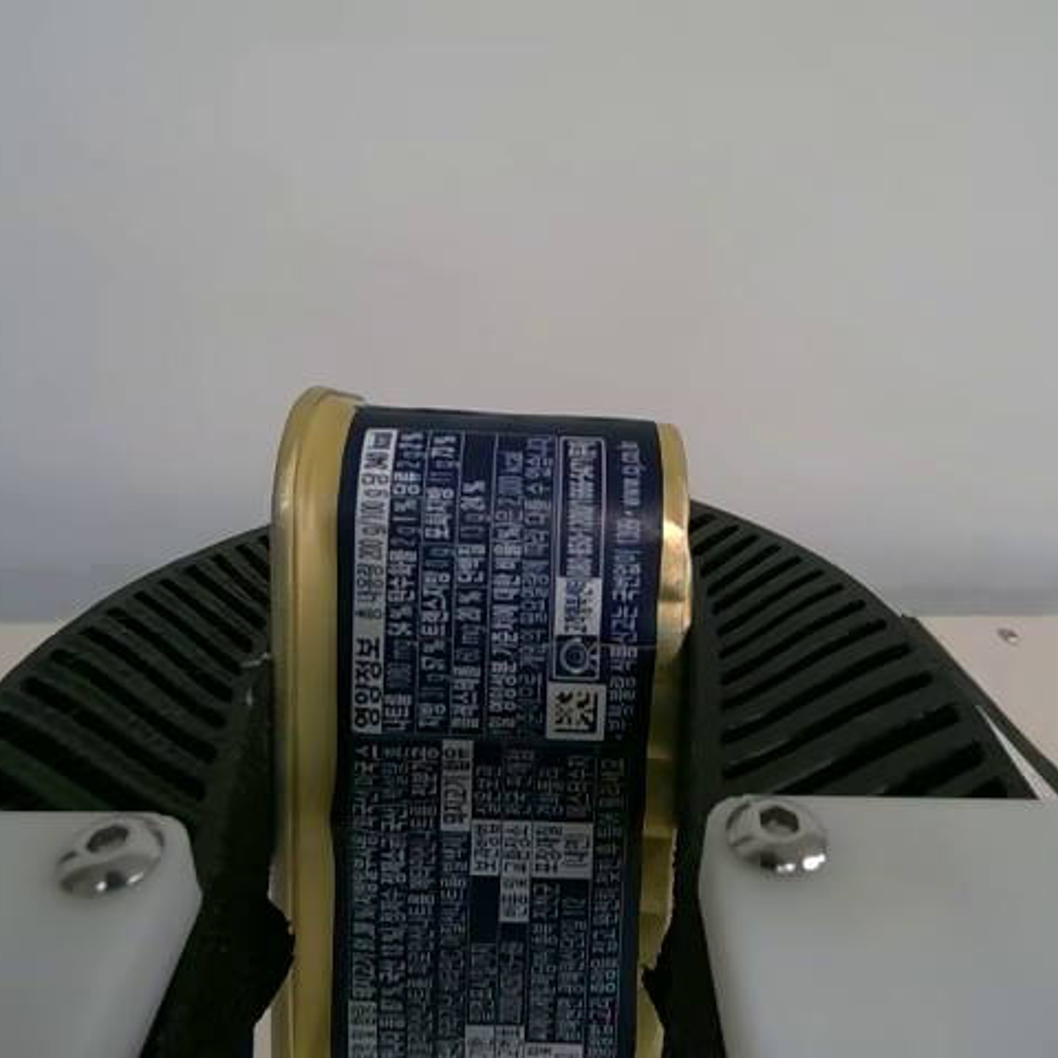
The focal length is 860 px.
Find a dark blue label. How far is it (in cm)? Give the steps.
Location: (497, 538)
Edges: (339, 732), (643, 736)
Size in pixels = √((643 - 339)² + (736 - 732)²) = 304 px
Real size ≈ 3.6 cm
Distance = focal length × real size / size in pixels = 860 × 3.6 / 304 = 10.2 cm
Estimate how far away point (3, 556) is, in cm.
36.7
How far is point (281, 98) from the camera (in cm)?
30.2
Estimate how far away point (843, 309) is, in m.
0.42
